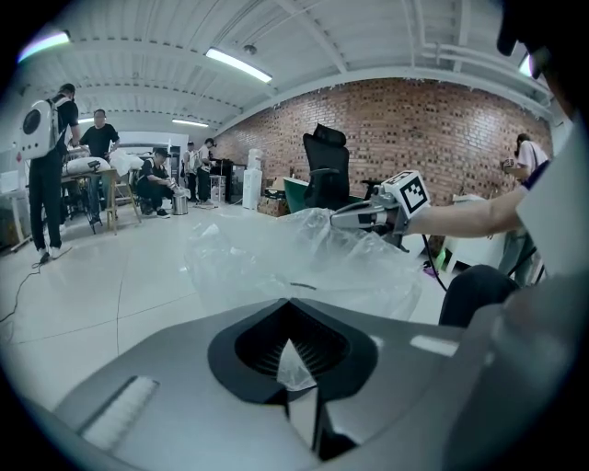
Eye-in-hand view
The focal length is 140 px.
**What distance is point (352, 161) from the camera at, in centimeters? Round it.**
178 centimeters

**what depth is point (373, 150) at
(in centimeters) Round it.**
156 centimeters

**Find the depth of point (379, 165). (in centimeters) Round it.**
155 centimeters

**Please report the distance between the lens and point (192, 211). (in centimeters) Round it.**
222 centimeters

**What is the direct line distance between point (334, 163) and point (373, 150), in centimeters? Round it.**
101 centimeters

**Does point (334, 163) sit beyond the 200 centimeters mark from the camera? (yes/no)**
No

